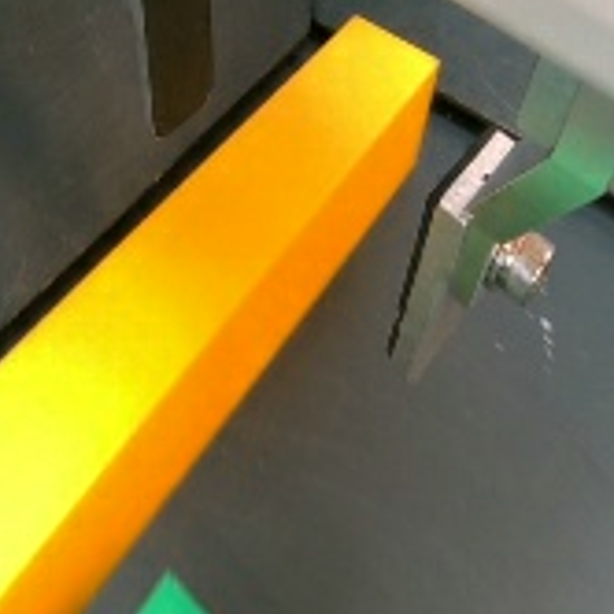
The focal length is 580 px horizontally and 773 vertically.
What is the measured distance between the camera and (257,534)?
16.1 centimetres

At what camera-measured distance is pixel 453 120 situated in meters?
0.265

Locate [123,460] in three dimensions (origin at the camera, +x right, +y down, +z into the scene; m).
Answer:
(-0.043, 0.027, 0.133)

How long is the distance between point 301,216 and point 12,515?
9.9 centimetres

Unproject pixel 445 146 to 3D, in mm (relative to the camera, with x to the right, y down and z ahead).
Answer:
(59, -51, 256)

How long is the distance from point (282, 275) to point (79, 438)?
0.069 metres

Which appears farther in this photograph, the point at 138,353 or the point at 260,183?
the point at 260,183

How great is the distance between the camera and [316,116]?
0.648ft

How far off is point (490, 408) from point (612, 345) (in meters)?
0.052

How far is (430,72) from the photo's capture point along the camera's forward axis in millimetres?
218

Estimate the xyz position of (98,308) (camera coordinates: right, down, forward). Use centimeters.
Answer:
(-5.5, 0.0, 14.9)

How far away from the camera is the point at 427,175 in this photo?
24.5 centimetres

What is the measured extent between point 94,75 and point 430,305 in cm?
14.0

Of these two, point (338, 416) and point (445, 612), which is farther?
point (338, 416)

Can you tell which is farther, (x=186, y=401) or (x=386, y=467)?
(x=386, y=467)

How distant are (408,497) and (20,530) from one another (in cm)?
10.6

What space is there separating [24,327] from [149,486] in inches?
2.80

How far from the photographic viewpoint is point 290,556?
0.159m

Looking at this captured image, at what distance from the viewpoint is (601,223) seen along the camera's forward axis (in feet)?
0.788

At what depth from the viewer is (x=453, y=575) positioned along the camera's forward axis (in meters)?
0.162

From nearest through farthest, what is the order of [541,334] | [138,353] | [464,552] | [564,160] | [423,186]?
1. [564,160]
2. [138,353]
3. [464,552]
4. [541,334]
5. [423,186]

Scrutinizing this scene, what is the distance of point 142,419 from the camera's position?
0.134 m

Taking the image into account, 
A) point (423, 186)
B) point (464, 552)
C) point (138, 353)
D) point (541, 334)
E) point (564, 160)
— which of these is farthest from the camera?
point (423, 186)
